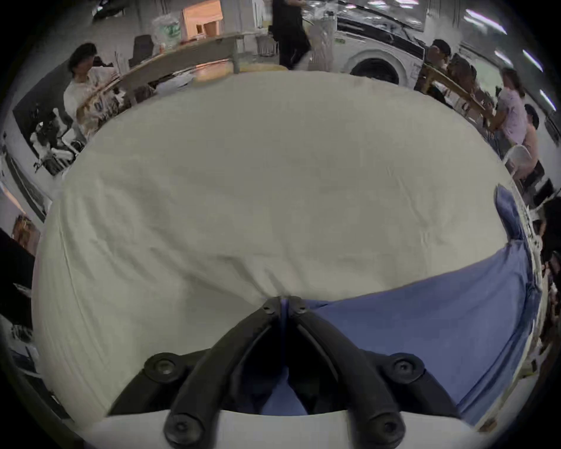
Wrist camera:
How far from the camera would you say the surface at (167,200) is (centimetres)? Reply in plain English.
From the viewpoint of this photo, the surface at (167,200) is 16.7 cm away.

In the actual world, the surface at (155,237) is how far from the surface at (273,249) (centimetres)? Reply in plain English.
The direct distance between the surface at (155,237) and the surface at (273,249) works out to 12.6 cm.

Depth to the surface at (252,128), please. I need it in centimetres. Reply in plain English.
The scene depth at the surface at (252,128) is 22.7 cm.

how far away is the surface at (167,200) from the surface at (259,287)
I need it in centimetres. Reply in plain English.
The distance from the surface at (259,287) to the surface at (167,200) is 14.6 cm.

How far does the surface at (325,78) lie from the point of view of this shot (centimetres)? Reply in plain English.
The surface at (325,78) appears at a camera distance of 38.6 cm.

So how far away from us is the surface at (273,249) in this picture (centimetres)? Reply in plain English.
In this image, the depth of the surface at (273,249) is roughly 14.0 cm.

